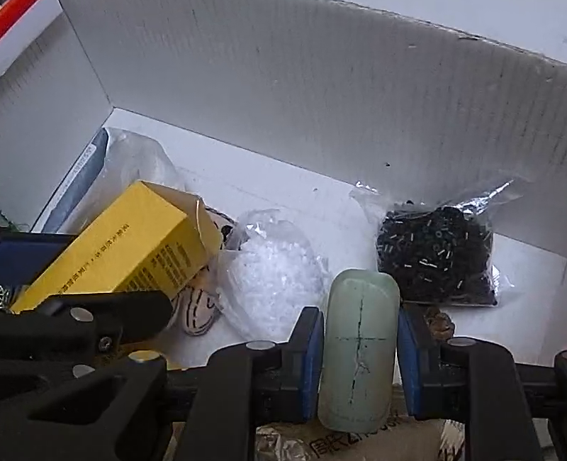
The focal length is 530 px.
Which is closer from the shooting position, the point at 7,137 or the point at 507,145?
the point at 507,145

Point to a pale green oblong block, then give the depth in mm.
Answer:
(358,352), 133 mm

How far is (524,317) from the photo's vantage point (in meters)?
0.212

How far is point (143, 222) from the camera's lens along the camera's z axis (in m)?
0.180

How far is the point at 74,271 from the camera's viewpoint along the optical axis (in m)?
0.173

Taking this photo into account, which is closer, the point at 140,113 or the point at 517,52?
the point at 517,52

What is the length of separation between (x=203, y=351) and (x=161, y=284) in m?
0.057

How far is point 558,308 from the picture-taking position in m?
0.199

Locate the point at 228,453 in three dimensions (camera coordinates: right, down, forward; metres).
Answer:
(-0.008, 0.029, 0.065)

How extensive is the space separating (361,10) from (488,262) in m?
0.111

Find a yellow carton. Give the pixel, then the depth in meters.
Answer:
(131, 249), 0.175 meters

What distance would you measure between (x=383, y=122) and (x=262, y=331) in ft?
0.319

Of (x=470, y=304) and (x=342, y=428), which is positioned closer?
(x=342, y=428)

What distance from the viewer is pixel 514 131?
0.173 m

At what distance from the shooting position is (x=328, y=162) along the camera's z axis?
0.825ft

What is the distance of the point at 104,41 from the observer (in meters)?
0.254

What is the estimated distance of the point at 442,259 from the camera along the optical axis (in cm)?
20.1

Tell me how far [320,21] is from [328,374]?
120 millimetres

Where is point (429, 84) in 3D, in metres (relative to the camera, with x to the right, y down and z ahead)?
(0.051, -0.051, 0.177)
